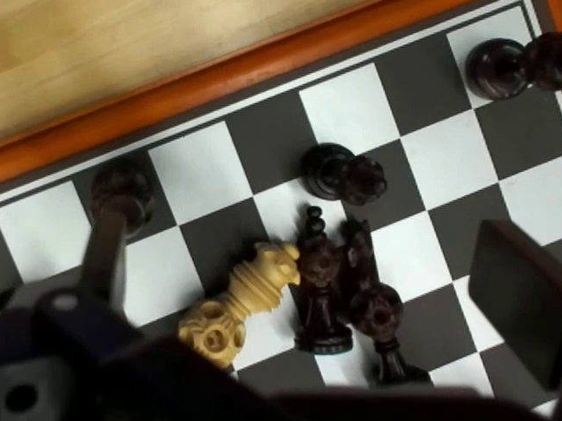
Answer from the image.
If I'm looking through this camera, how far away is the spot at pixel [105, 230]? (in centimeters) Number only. 14.0
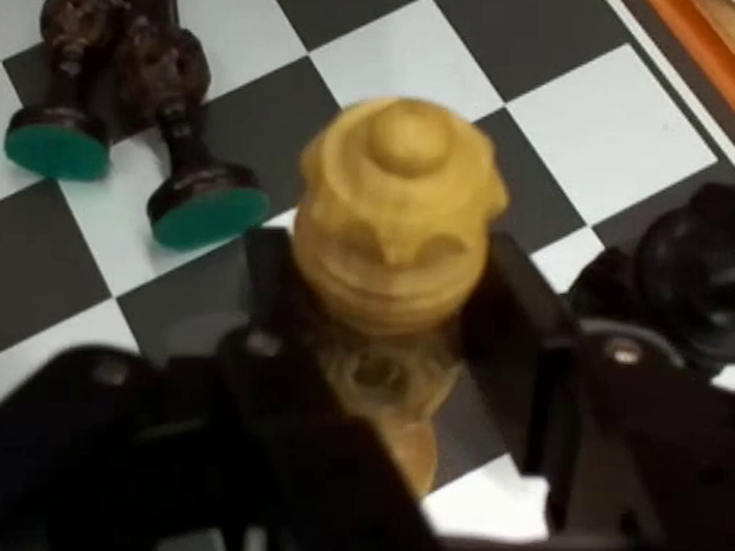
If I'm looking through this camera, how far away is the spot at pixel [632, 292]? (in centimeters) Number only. 19.3
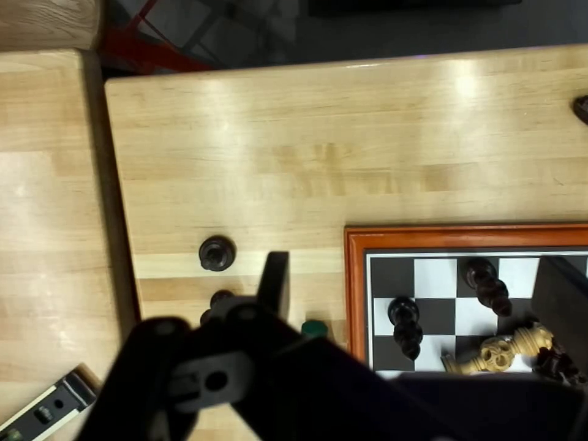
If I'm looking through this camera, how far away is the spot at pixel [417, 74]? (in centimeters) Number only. 39.8
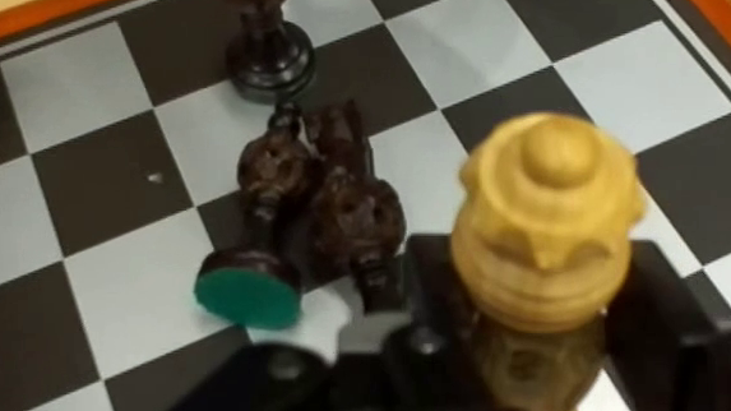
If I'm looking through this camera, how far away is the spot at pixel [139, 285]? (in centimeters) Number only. 26.0
